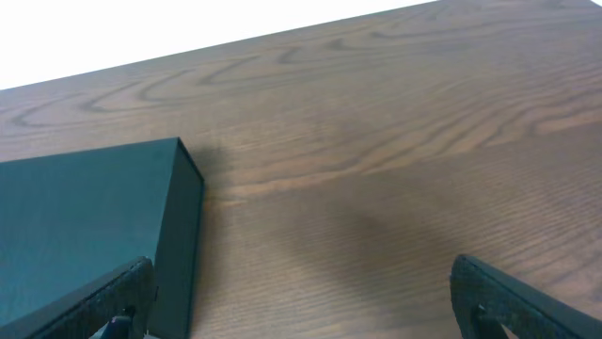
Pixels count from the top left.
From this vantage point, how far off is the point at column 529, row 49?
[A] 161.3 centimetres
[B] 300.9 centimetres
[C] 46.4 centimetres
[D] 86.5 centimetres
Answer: C
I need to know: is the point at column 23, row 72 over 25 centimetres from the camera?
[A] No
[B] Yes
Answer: B
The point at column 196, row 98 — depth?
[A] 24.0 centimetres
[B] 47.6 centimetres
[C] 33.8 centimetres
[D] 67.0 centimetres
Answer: B
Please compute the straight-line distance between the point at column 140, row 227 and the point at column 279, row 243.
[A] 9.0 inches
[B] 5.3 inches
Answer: B
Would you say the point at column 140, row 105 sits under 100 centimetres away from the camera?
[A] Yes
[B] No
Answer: A
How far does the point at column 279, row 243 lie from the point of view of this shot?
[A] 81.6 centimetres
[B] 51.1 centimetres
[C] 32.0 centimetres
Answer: C
